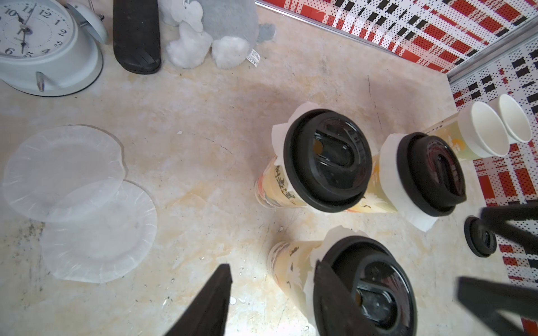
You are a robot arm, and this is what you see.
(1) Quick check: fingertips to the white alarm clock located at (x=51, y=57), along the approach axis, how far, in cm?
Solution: 19.5cm
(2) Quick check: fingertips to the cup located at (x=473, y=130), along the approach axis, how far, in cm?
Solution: 21.4cm
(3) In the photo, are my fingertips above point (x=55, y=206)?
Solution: No
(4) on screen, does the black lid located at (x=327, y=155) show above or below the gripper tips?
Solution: Above
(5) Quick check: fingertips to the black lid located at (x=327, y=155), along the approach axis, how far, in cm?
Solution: 8.4cm
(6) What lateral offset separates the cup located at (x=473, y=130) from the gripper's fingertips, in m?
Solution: 0.304m right
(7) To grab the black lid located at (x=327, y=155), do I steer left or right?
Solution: Right
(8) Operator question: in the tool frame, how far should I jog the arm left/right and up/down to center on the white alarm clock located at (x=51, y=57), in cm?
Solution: 26.5cm left, then 9.4cm up
